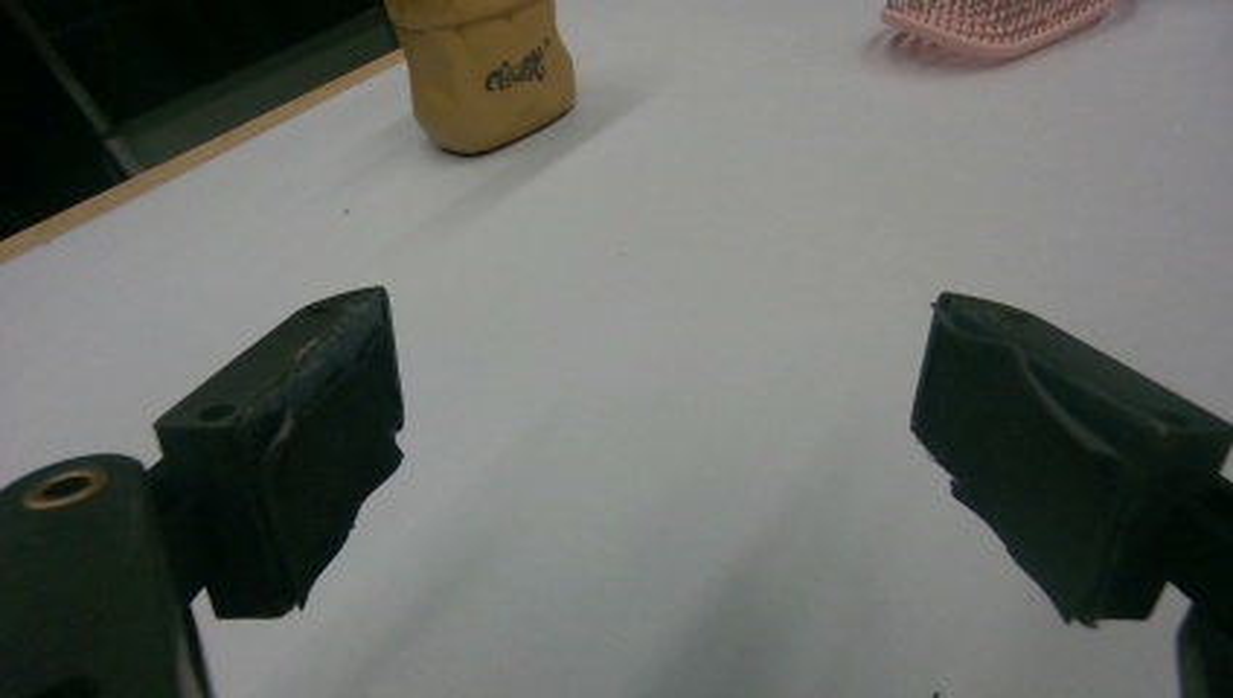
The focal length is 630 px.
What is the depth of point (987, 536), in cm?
13.9
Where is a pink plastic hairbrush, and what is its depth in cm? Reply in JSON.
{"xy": [990, 30], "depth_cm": 29.2}
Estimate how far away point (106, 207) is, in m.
0.364
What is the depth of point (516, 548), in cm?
15.6
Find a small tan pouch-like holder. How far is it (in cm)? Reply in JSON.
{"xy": [490, 65], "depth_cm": 28.7}
